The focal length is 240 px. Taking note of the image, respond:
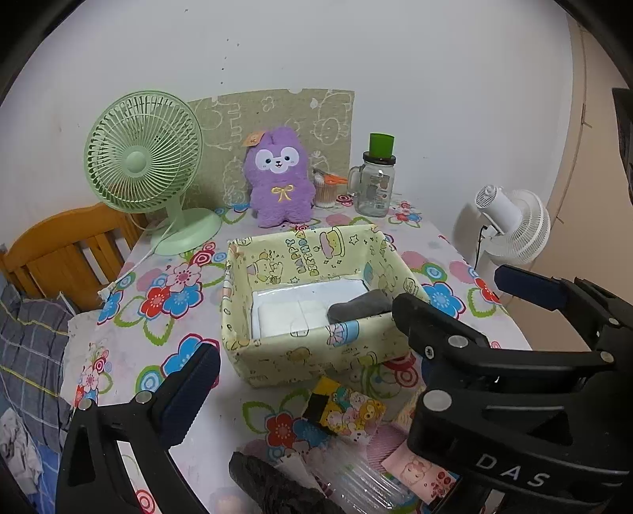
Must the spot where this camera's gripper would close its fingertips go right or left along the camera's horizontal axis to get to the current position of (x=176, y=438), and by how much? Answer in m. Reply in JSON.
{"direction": "left", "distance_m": 0.051}

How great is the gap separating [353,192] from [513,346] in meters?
0.466

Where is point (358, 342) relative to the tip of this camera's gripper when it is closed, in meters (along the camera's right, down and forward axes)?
(0.035, 0.024, 0.079)

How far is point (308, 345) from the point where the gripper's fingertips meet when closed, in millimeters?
64

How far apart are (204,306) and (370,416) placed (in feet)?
0.892

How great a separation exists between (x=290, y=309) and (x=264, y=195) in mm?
270

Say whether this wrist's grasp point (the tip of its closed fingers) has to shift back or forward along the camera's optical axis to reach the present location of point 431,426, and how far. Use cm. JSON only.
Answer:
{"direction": "back", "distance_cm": 8.5}

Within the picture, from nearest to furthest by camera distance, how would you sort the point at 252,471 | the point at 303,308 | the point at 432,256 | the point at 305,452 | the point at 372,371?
the point at 252,471, the point at 305,452, the point at 372,371, the point at 303,308, the point at 432,256

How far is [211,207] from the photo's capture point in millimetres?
568

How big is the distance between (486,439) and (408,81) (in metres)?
0.691

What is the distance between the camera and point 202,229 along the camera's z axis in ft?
1.504

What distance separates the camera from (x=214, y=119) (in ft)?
1.395

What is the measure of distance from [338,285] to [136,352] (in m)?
0.316

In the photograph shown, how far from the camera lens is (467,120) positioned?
1.707 feet

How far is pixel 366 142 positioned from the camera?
1.778ft

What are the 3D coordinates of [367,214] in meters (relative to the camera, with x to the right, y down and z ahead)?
(0.110, -0.142, 0.532)

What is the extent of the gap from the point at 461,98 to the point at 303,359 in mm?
773

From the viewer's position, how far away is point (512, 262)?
579 millimetres

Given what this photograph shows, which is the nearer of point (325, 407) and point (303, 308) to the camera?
point (325, 407)

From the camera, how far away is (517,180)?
2.272 ft

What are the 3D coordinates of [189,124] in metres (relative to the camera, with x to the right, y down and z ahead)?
(-0.198, -0.231, 0.278)

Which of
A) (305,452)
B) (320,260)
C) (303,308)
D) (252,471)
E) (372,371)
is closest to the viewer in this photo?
(252,471)

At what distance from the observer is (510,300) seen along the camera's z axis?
3.563 ft

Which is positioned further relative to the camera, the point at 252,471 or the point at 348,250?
the point at 348,250

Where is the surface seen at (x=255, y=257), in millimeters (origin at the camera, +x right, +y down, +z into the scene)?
(-82, -24, 304)

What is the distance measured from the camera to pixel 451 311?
1.087 ft

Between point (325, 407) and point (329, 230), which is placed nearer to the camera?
point (325, 407)
